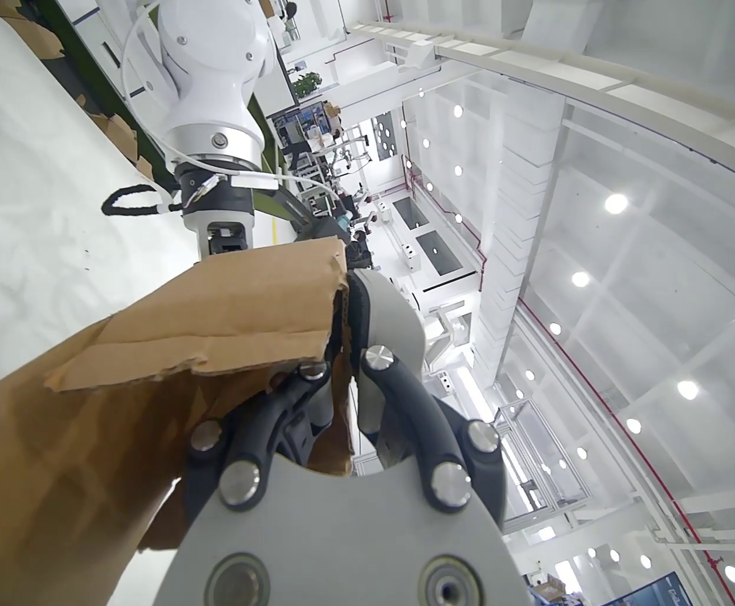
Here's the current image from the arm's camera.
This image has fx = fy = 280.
Operator: Please compute the straight-line distance between the spot at pixel (474,31) and the spot at pixel (176,88). (Unit: centimeters) Number only.
Robot: 510
Operator: Which of the spot at pixel (490,223) or the spot at pixel (486,378) is the shorter distance from the camera?
Robot: spot at pixel (490,223)
Operator: Depth estimate for the spot at pixel (648,367), please. (Unit: centimeters) Number only.
Robot: 350
Operator: Give me the range from the camera to the spot at pixel (474,31). (Unit: centimeters) Number only.
Robot: 355
Operator: Find the real distance, not the image one, between the spot at pixel (648,367) and the spot at pixel (486,378). (Unit: centimeters) Number only.
Robot: 382
